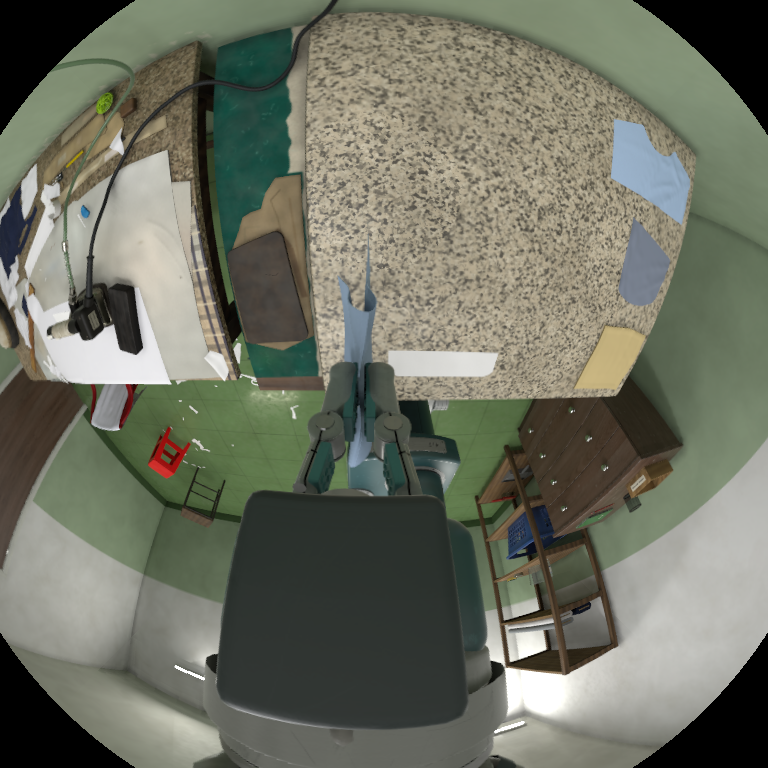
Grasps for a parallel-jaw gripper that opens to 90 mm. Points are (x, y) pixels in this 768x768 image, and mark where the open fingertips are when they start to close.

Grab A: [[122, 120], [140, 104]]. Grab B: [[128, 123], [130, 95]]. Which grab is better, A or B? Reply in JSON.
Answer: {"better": "A", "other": "blocked"}

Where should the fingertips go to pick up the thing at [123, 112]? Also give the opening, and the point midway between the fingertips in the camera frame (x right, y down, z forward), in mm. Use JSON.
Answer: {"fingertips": [[119, 116], [142, 99]], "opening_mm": 62, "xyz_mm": [-438, -478, 140]}

